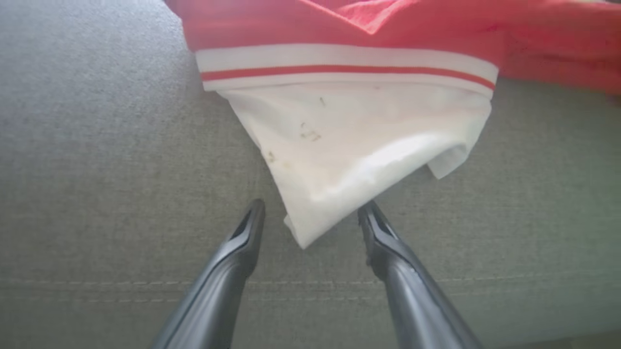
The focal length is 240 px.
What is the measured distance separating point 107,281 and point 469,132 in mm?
171

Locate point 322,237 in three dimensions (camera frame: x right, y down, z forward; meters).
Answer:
(0.006, 0.032, 0.111)

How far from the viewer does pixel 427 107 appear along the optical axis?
114 mm

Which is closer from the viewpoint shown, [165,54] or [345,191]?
[345,191]

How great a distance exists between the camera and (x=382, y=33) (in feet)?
0.346

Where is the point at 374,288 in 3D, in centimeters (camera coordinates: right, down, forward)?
(3.1, 5.7, 11.2)

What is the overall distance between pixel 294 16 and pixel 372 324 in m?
0.144

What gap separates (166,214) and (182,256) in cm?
2.0

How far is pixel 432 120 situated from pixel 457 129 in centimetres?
1.1

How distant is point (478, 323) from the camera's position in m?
0.118

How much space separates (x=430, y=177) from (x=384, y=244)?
0.066m

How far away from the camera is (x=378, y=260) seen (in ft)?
0.258

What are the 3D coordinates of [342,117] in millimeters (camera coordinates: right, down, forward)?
(16, -24, 111)

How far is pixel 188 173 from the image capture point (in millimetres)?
110

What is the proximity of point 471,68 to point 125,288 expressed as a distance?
0.186m

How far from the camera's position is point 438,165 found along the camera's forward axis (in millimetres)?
116

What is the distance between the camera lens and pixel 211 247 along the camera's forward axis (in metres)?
0.104

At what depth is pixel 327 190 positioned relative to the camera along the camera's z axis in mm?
93

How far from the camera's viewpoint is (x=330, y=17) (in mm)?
100

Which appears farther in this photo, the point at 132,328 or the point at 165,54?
the point at 165,54

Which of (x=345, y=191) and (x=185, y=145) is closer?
(x=345, y=191)
